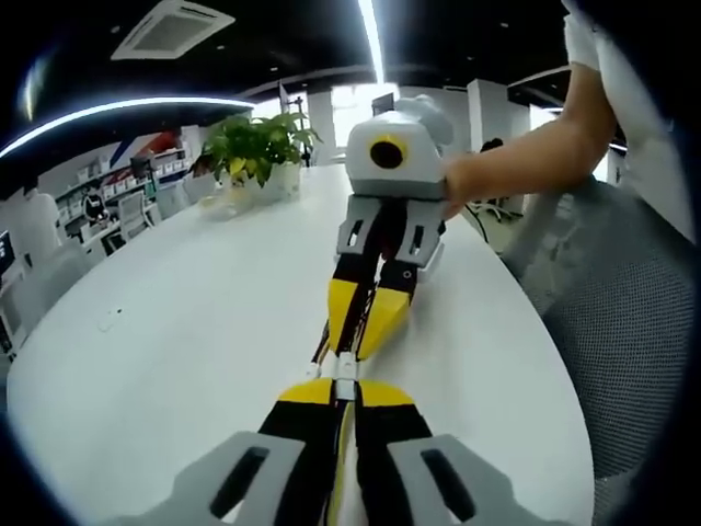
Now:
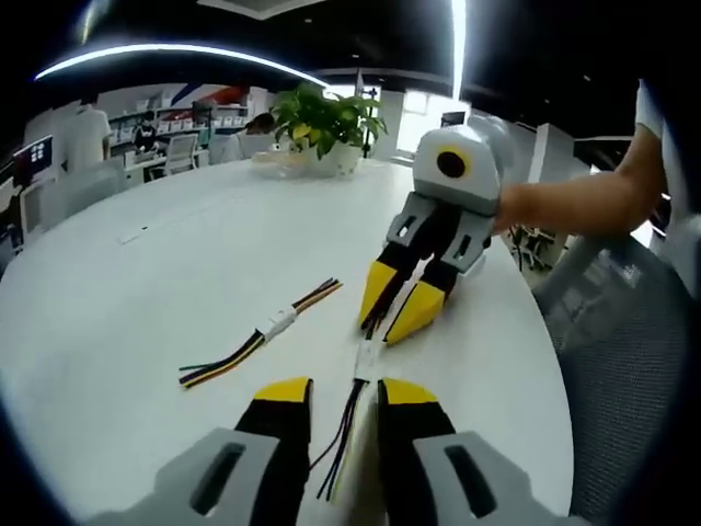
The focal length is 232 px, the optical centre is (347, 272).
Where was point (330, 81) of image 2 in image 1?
[255, 100]
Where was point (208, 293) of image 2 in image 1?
[196, 360]
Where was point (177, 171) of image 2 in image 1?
[134, 233]
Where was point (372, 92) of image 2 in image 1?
[298, 101]
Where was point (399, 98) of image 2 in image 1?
[325, 97]
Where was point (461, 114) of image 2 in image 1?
[390, 96]
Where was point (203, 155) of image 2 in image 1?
[153, 209]
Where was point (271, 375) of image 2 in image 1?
hidden
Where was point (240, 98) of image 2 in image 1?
[174, 141]
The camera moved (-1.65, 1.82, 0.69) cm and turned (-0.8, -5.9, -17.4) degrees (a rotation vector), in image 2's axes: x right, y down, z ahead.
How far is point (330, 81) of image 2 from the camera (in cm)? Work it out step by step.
Match in image 1: (255, 100)
Lens distortion: too large to triangulate
Depth ≈ 468.0 cm
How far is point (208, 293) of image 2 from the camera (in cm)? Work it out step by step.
Match in image 1: (196, 360)
Lens distortion: too large to triangulate
Depth ≈ 18.2 cm
